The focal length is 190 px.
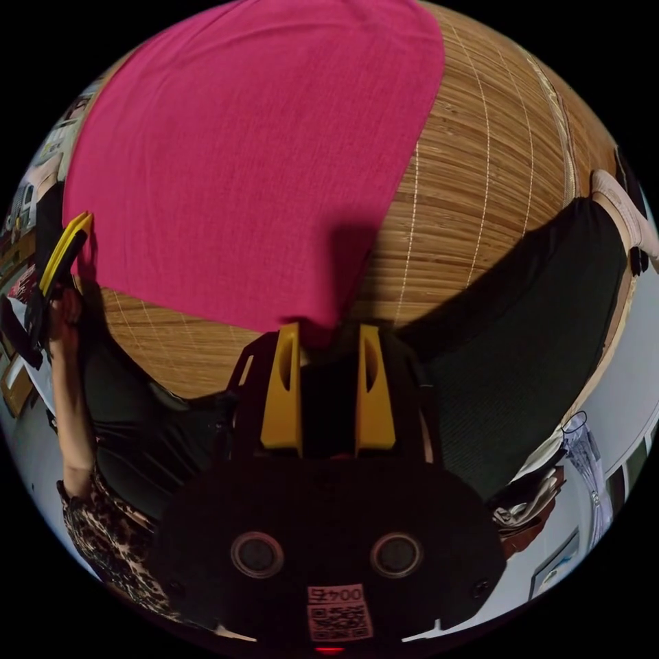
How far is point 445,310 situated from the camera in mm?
209

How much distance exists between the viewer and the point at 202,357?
0.891ft

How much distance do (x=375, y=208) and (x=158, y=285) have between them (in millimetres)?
283

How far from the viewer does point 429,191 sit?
0.137m

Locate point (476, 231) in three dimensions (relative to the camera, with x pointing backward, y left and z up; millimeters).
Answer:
(-152, -161, 111)

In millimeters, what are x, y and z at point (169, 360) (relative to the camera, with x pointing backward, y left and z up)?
(-284, 296, -49)

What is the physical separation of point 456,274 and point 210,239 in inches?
10.80

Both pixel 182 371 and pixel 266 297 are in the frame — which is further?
pixel 182 371

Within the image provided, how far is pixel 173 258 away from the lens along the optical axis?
0.177 meters

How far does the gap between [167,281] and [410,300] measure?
0.308 m

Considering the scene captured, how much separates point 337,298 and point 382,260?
0.204ft

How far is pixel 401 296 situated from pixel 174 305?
29.4cm

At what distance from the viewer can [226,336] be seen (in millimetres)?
243

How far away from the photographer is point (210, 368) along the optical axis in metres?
0.286

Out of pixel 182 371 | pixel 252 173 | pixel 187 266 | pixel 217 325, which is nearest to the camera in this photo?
pixel 252 173

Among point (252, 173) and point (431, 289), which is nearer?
point (252, 173)

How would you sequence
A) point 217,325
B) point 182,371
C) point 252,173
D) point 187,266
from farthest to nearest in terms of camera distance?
point 182,371 → point 217,325 → point 187,266 → point 252,173

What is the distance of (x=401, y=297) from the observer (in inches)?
8.00

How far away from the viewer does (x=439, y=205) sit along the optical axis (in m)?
0.144

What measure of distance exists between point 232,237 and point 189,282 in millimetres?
85

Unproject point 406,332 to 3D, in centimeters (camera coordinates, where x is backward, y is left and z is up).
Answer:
(-22.8, -10.0, 0.3)

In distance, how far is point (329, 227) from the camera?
0.539ft
